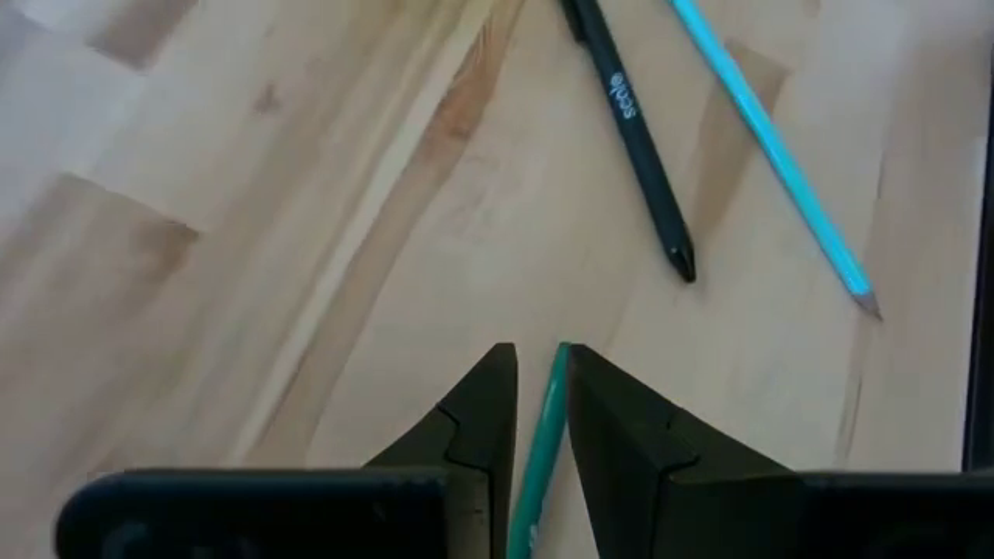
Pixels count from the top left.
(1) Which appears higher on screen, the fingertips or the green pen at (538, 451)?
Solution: the fingertips
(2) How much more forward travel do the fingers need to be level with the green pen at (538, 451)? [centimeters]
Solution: 3.2 cm
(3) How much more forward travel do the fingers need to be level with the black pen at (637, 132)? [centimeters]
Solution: 9.6 cm
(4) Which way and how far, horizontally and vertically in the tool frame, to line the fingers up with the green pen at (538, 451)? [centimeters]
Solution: right 0.1 cm / down 4.6 cm
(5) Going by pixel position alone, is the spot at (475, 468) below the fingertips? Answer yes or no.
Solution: yes
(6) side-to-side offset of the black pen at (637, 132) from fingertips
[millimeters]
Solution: right 40 mm
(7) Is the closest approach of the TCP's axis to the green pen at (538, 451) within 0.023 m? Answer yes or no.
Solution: no
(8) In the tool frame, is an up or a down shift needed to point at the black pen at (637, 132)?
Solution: up
